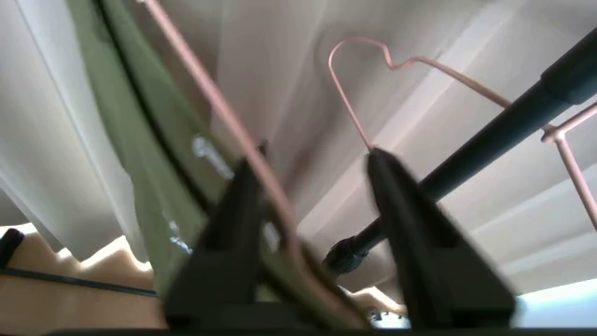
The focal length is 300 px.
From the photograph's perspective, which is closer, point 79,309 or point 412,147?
point 412,147

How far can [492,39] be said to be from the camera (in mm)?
337

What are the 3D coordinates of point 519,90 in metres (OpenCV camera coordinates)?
(0.294, -0.104, 0.394)

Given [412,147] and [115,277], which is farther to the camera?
[115,277]

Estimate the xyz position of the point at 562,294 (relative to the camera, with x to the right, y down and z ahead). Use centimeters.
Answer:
(73.2, 34.9, 81.7)

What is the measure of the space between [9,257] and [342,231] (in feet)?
3.29

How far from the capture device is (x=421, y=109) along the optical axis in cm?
42.7

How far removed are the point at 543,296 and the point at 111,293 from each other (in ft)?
4.29

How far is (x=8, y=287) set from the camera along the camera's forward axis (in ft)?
2.80

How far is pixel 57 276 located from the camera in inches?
35.46

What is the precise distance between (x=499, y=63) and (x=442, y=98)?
0.245 feet

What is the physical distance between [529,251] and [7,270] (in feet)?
4.68

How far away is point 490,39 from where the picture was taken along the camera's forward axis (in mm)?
337

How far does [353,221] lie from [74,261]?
89.1 cm

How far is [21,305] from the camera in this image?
33.14 inches

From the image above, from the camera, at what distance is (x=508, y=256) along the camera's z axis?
0.74 meters

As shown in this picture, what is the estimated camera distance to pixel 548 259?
0.72m

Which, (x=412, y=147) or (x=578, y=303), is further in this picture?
(x=578, y=303)

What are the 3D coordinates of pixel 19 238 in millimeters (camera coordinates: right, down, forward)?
(-874, 220, 920)

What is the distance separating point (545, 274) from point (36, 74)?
1.15 m

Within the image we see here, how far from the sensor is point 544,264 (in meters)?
0.75
